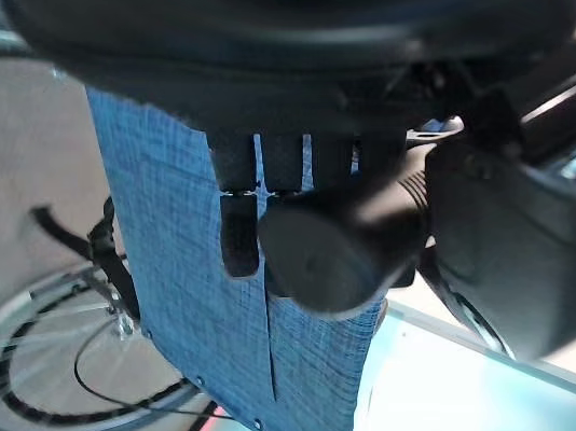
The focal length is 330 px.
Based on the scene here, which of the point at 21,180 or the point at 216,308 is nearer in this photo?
the point at 216,308

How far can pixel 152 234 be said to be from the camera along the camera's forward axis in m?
0.40

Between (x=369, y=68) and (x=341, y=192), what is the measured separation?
3.2 cm

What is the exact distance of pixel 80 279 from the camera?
31.60 inches

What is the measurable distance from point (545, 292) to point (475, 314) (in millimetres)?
24

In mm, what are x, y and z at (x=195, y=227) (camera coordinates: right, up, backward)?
(-94, -13, -345)

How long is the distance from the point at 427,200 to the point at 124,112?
0.35 meters

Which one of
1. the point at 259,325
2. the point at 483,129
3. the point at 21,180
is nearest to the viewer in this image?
the point at 483,129

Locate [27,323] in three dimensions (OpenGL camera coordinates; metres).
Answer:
(-0.528, -0.222, -0.695)

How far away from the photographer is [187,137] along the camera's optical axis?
0.31 metres

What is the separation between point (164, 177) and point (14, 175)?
0.50 m

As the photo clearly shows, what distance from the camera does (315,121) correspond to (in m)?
0.07

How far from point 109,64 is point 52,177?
0.80 m

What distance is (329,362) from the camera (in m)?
0.28

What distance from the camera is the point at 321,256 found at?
0.08 m

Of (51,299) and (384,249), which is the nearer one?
(384,249)

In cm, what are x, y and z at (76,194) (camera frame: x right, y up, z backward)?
(-45.7, 4.4, -75.8)

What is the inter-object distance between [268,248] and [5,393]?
0.72m

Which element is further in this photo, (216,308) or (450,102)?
(216,308)

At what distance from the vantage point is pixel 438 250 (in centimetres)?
7.9

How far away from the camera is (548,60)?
5.1cm

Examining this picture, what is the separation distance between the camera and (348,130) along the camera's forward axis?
0.231 ft

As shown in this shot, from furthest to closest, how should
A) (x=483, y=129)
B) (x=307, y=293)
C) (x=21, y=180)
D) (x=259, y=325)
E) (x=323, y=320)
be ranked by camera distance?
1. (x=21, y=180)
2. (x=259, y=325)
3. (x=323, y=320)
4. (x=307, y=293)
5. (x=483, y=129)
